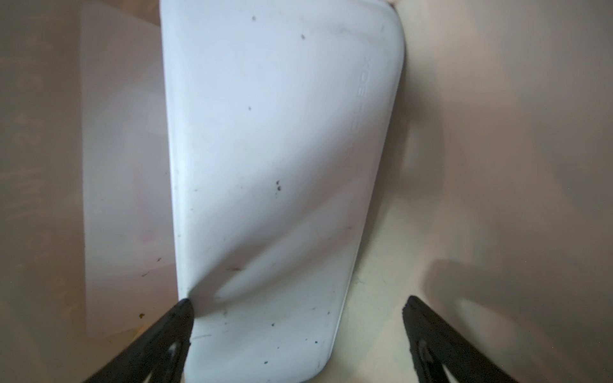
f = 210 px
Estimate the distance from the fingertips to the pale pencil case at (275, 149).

Approximately 6.6 cm.

